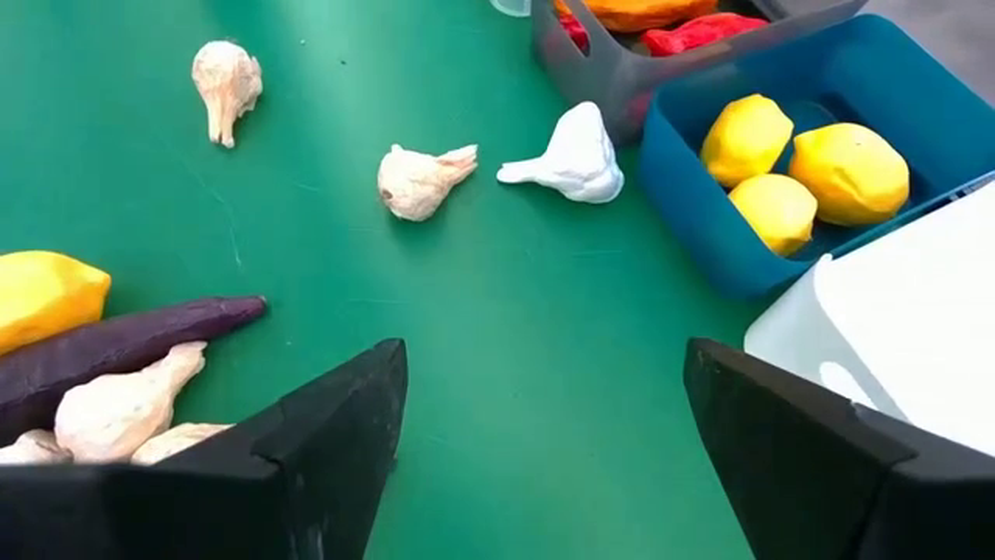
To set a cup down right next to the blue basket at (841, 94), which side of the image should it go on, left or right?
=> Right.
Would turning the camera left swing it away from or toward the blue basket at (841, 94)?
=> Away from.
